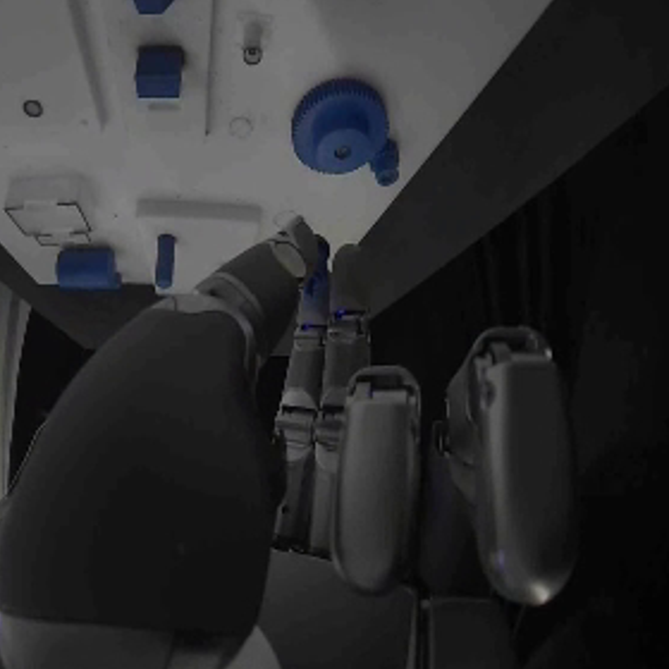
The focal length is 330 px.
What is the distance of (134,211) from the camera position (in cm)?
24.2

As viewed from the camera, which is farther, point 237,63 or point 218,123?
point 218,123

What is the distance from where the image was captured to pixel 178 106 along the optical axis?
156 mm

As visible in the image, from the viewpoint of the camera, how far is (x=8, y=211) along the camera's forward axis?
0.523 feet

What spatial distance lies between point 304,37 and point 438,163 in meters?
0.14

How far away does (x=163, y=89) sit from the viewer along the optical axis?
127 millimetres

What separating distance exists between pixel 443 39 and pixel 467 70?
0.085ft

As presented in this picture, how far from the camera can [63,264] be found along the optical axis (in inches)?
9.83

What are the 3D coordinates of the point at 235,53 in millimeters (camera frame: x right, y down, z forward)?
(-45, -120, 145)

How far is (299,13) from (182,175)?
13.4 centimetres

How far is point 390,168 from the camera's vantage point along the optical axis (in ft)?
0.71

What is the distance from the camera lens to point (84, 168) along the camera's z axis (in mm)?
181

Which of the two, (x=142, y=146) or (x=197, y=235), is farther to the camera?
(x=197, y=235)

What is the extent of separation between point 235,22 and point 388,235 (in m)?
0.24

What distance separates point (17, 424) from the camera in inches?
46.24

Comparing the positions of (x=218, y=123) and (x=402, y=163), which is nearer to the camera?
(x=218, y=123)

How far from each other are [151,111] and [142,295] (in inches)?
11.97

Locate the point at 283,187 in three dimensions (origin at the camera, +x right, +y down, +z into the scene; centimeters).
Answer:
(-3.8, -9.5, 25.3)

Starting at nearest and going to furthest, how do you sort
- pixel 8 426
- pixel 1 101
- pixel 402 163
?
pixel 1 101 < pixel 402 163 < pixel 8 426

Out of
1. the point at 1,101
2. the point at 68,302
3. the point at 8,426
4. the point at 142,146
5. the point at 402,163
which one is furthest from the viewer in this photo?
the point at 8,426

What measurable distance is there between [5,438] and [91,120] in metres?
1.85

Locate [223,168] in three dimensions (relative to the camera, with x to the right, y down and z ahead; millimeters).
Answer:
(-77, -100, 221)

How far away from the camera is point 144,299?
1.362 feet
